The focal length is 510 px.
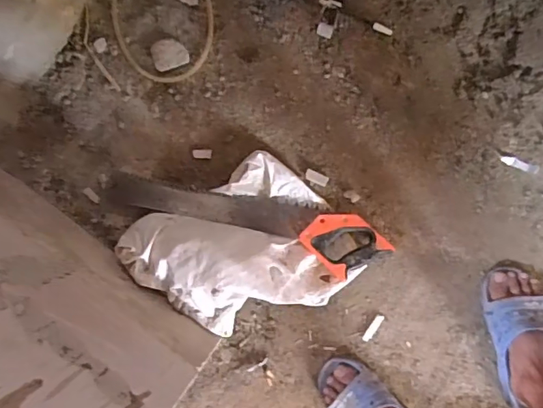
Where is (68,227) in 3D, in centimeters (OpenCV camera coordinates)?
(-40.8, 4.6, 100.8)

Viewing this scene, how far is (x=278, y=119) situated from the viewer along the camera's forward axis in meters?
1.027

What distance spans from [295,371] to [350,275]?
236 mm

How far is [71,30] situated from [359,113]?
605mm

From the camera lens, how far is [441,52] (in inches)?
39.28

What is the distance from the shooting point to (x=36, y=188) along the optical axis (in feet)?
3.568

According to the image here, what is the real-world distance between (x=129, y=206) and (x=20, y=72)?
33.6cm

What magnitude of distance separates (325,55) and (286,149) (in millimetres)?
195

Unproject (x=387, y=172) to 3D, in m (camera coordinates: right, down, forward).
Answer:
(0.225, -0.060, 1.019)

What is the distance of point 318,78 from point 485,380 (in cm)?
67.2

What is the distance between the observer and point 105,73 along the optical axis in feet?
3.475

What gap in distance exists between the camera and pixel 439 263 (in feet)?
3.276

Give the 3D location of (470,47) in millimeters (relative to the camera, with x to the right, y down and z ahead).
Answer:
(368, -287, 990)

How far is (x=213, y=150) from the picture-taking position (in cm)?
104.8

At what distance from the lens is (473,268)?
39.32 inches

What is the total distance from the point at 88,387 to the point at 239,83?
657 millimetres

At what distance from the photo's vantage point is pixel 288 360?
1.037 meters

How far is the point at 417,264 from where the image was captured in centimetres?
99.4
